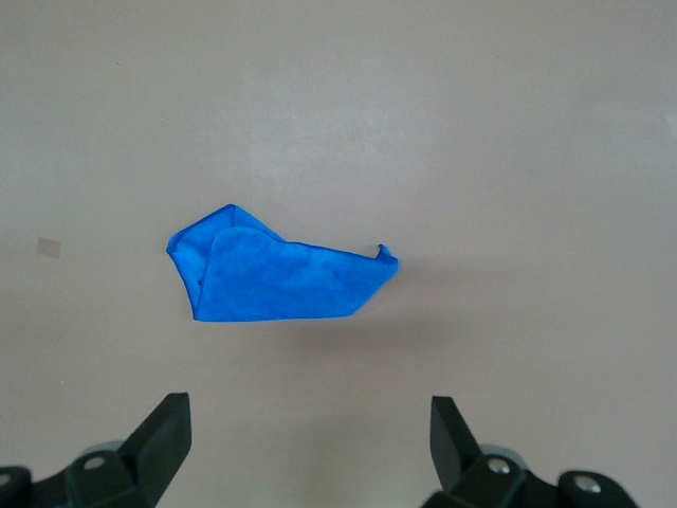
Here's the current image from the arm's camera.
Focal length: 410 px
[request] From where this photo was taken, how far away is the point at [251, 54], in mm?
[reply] It's about 521 millimetres away.
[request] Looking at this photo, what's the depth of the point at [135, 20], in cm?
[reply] Close to 51 centimetres.
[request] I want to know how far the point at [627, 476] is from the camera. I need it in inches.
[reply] It's 24 inches away.
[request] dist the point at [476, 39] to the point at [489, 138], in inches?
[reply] They're about 5 inches apart.
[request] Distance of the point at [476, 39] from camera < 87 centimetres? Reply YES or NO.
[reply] YES
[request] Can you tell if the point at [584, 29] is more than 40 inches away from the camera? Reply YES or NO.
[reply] NO
